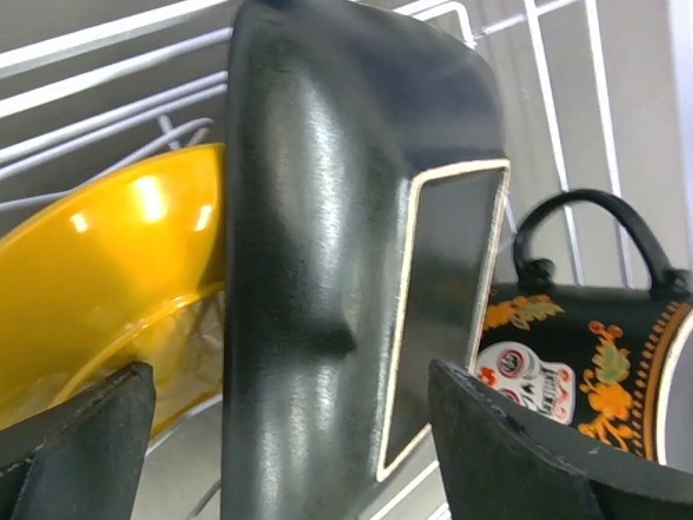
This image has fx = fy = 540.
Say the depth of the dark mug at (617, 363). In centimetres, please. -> 23.9 cm
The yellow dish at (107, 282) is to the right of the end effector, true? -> no
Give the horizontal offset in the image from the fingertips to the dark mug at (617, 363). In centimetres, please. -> 14.7 cm to the right
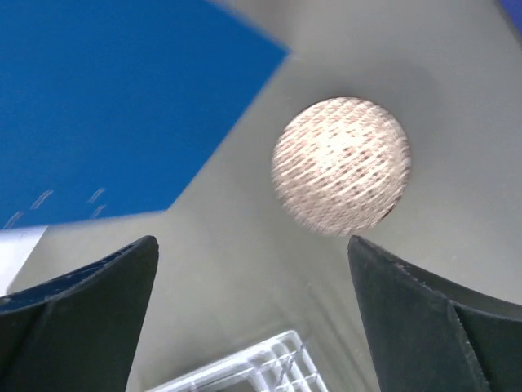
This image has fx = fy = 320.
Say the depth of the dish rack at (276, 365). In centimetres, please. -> 39.5 cm
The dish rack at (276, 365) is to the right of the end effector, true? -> yes
